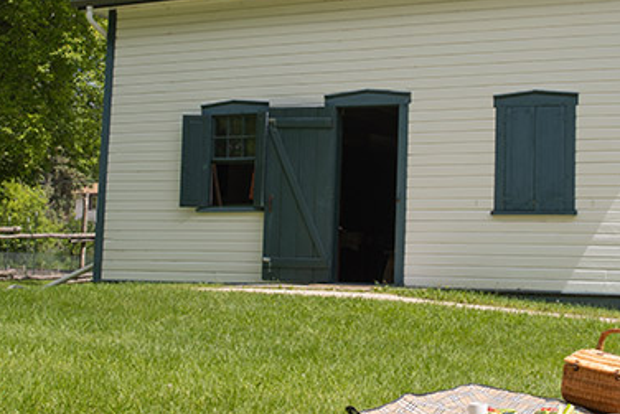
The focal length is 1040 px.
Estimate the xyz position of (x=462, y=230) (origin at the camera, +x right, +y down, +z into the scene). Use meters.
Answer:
(1.89, 0.29, 12.82)

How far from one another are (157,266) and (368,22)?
4535 millimetres

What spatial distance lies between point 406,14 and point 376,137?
4895 millimetres

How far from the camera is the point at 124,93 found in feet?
49.7

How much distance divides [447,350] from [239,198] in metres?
7.51

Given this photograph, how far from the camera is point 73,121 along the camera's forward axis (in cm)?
2557

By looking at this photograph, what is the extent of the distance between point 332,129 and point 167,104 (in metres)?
2.64

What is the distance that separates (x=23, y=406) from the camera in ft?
16.5

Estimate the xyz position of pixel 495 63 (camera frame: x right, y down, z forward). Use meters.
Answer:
(2.30, -1.78, 12.74)

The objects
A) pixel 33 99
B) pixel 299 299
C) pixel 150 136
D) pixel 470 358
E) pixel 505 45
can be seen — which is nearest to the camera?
pixel 470 358

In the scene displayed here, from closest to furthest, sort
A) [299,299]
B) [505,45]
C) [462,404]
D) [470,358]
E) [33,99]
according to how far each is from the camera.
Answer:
[462,404], [470,358], [299,299], [505,45], [33,99]

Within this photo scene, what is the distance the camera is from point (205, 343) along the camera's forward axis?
7560mm

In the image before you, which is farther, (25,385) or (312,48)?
(312,48)

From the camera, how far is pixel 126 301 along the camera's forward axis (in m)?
10.2

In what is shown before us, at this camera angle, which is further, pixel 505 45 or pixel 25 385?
pixel 505 45

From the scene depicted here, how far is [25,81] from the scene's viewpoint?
915 inches

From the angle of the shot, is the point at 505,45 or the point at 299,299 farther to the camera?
the point at 505,45

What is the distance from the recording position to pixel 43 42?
23276 mm

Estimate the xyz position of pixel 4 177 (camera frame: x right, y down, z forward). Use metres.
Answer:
(-7.50, -0.74, 25.93)

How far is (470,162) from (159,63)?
16.2ft

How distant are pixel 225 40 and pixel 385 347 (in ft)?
25.9

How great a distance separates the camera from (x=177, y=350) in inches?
280

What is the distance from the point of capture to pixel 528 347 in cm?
784
